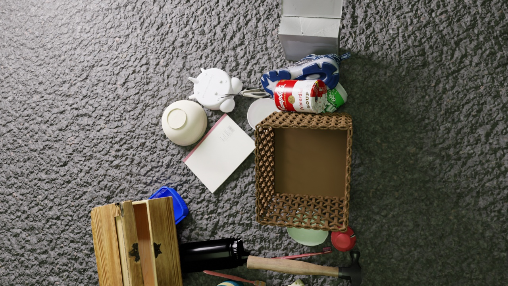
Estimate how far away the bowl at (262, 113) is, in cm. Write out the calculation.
Edges: (247, 120), (274, 101)
Real span across the view ≈ 10.1 cm
Span in the image = √((274 - 247)² + (120 - 101)²) = 33 px
Focal length ≈ 360 px
Distance = focal length · real span / span in the image = 360 · 10.1 / 33 = 110.2 cm
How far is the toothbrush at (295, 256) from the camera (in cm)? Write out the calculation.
Edges: (274, 258), (331, 248)
Real span across the view ≈ 16.6 cm
Span in the image = √((331 - 274)² + (258 - 248)²) = 58 px
Distance = focal length · real span / span in the image = 360 · 16.6 / 58 = 103.0 cm
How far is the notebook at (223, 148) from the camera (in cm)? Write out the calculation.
Edges: (242, 128), (196, 176)
Real span across the view ≈ 20.7 cm
Span in the image = √((242 - 196)² + (176 - 128)²) = 66 px
Distance = focal length · real span / span in the image = 360 · 20.7 / 66 = 112.9 cm
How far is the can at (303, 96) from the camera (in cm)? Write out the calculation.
Edges: (274, 96), (326, 96)
Real span across the view ≈ 14.2 cm
Span in the image = 326 - 274 = 52 px
Distance = focal length · real span / span in the image = 360 · 14.2 / 52 = 98.3 cm
